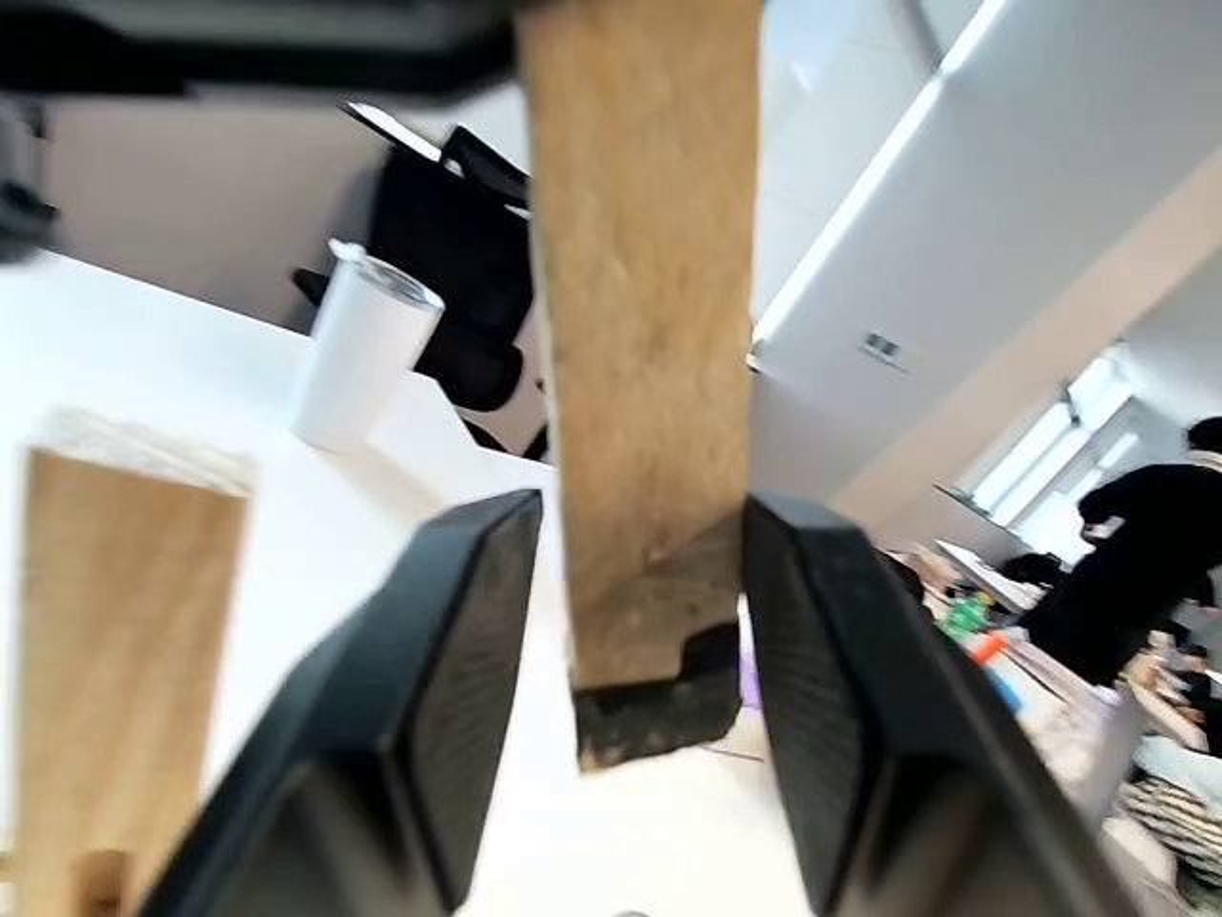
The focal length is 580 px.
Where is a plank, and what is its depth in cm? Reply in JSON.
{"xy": [642, 86], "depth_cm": 7.4}
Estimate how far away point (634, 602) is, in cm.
9.0
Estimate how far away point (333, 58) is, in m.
0.076
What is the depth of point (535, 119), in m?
0.074
